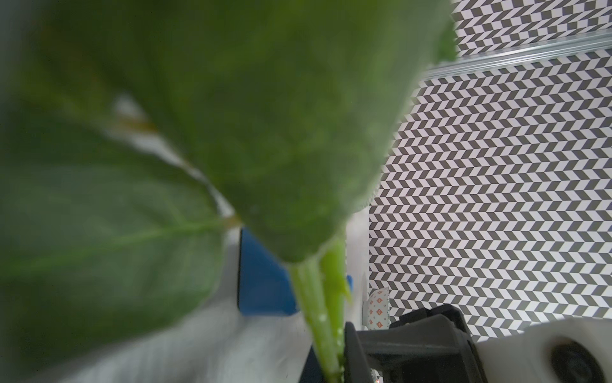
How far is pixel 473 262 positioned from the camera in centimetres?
60.5

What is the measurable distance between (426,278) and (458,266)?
0.091 metres

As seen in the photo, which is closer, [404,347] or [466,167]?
[404,347]

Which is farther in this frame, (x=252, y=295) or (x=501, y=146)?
(x=501, y=146)

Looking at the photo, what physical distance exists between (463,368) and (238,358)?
5.07 inches

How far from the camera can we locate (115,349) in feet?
0.176

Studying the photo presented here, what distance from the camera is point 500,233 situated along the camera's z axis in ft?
1.926

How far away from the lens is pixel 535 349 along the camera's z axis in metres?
0.096

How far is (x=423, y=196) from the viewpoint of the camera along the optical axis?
0.657 meters

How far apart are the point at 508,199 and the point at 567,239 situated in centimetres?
14.9

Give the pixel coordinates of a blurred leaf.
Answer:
(232, 116)

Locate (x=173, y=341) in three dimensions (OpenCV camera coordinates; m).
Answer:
(-0.045, 0.043, 0.068)

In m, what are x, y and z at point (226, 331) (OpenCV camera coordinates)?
(-0.038, 0.054, 0.092)

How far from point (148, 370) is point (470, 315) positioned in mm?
775

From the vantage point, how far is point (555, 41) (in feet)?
1.783

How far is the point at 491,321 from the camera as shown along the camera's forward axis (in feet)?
1.925

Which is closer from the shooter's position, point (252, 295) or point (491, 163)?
point (252, 295)

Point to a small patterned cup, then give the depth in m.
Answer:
(377,308), 0.470 m

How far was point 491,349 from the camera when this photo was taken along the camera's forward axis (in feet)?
0.422
